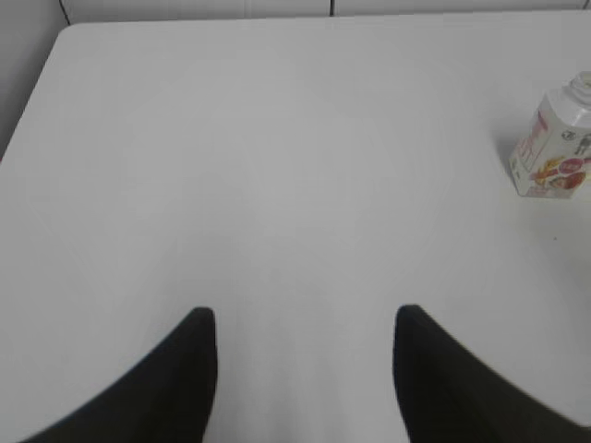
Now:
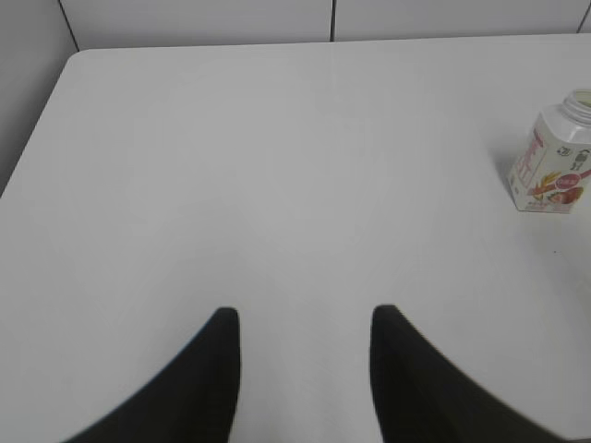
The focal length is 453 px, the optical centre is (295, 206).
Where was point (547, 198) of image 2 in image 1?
[549, 183]
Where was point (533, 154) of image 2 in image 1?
[536, 138]
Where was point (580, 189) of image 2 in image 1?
[582, 174]
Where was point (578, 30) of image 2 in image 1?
[582, 8]
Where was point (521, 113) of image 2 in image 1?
[525, 94]
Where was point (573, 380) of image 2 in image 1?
[570, 368]
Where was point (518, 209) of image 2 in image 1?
[519, 194]
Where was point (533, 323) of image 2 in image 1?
[530, 310]
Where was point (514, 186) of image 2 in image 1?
[516, 170]
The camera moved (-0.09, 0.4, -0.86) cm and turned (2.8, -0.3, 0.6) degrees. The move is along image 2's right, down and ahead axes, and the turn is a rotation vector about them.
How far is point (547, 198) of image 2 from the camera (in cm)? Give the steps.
Match in image 1: (549, 183)
Lens distortion: small
With the camera's turn undone = (549, 183) rotated by (-2.8, 0.3, -0.6) degrees = (552, 202)
Shift in x = 552 - 547 = 5 px, too small to triangulate
Estimated depth ≈ 42.5 cm
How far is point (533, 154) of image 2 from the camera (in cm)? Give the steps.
Match in image 1: (536, 138)
Lens distortion: small
With the camera's turn undone = (536, 138) rotated by (-2.8, 0.3, -0.6) degrees = (537, 158)
Shift in x = 537 - 533 = 4 px, too small to triangulate
Estimated depth ≈ 41.1 cm
